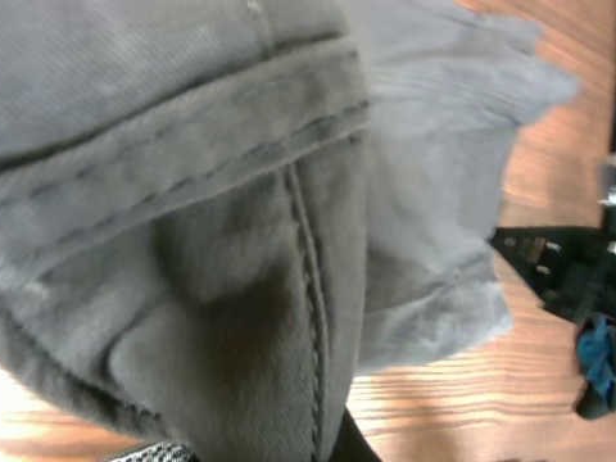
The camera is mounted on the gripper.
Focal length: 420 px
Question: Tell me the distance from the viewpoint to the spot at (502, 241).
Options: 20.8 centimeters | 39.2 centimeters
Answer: 39.2 centimeters

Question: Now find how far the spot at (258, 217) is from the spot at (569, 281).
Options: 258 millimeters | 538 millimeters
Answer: 258 millimeters

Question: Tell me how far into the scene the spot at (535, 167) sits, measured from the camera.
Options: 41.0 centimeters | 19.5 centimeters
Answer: 41.0 centimeters

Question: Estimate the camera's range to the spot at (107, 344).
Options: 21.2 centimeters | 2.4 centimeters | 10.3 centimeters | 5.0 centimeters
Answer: 21.2 centimeters

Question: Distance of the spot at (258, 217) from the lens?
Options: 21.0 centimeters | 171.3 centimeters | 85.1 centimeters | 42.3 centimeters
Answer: 21.0 centimeters

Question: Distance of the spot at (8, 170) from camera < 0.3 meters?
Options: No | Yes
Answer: Yes

